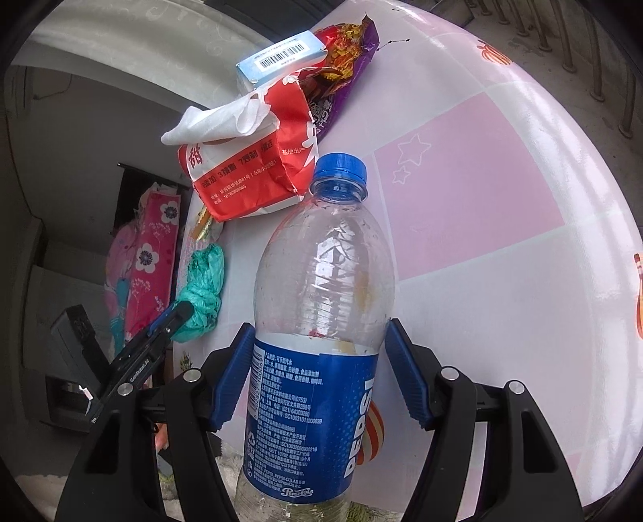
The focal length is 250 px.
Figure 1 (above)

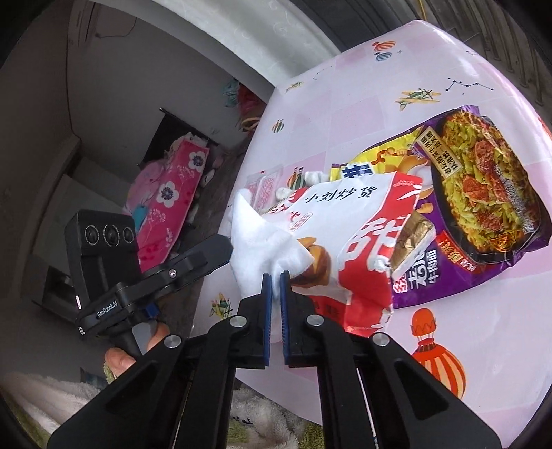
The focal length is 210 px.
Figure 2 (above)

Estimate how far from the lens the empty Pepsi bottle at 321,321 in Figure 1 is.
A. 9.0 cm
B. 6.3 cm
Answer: A
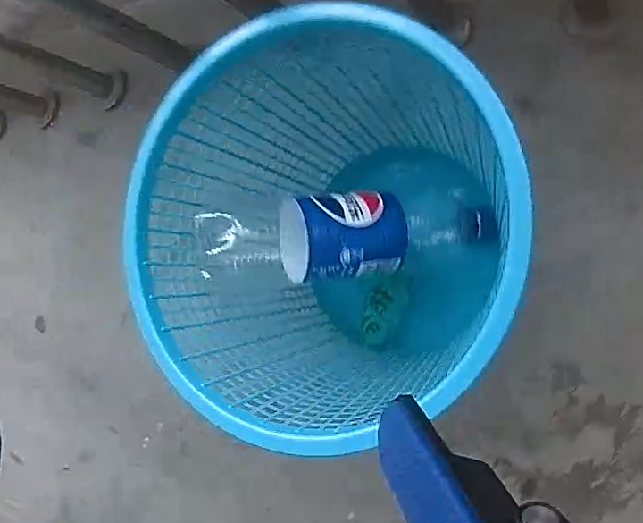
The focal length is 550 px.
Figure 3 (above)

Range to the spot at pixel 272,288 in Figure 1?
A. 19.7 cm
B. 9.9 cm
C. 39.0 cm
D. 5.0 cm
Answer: B
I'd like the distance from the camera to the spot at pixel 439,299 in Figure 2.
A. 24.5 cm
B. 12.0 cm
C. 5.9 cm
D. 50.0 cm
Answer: B
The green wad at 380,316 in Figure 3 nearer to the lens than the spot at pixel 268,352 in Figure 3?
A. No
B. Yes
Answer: A
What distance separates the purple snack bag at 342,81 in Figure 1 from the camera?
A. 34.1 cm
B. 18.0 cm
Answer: B
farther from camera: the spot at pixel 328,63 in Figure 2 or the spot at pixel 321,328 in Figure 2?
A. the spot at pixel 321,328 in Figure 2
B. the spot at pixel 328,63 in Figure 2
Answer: B
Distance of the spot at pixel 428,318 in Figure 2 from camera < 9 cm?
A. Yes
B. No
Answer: B
